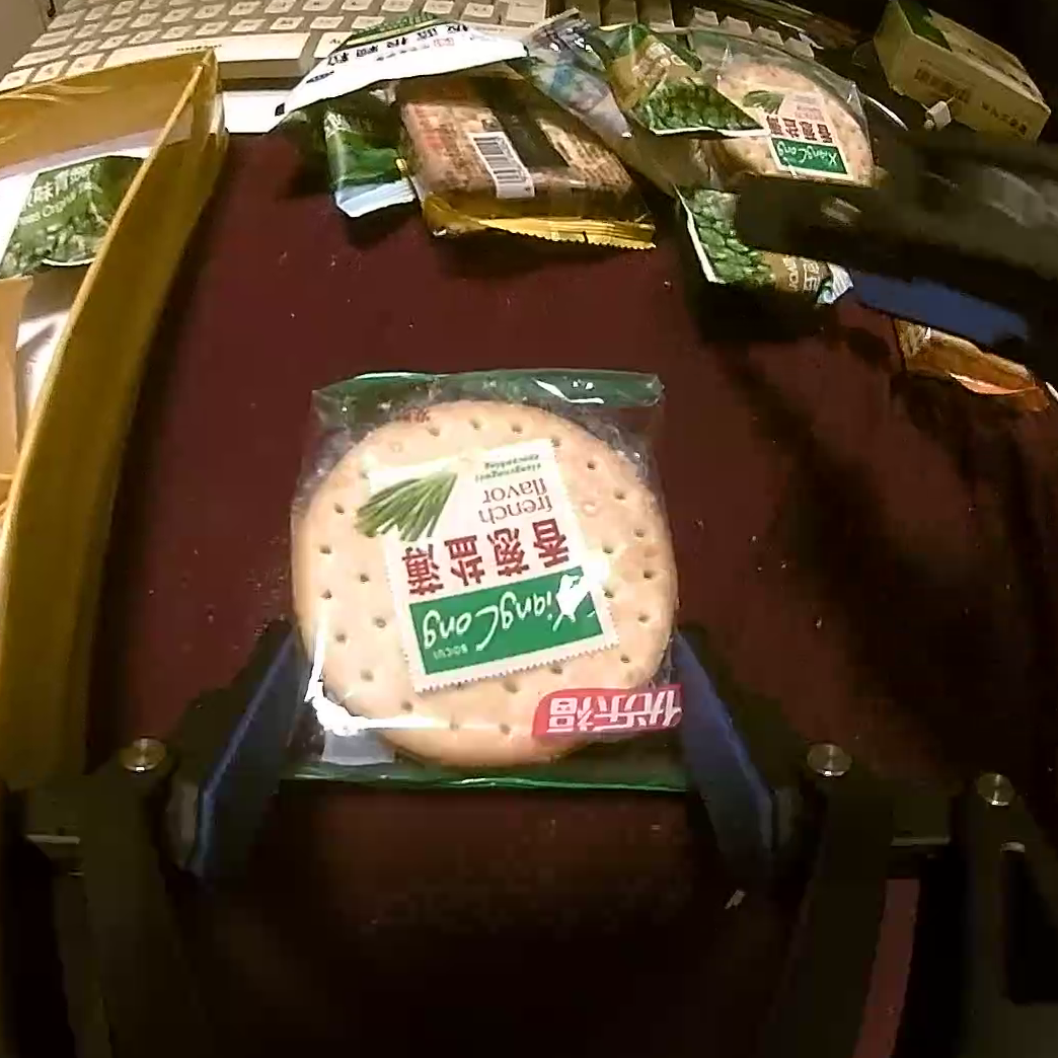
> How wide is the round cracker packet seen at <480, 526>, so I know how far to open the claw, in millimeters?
Approx. 69 mm
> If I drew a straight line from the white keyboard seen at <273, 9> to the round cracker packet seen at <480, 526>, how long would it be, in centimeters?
Approx. 26.0 cm
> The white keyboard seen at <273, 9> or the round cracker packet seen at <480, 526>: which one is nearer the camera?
The round cracker packet
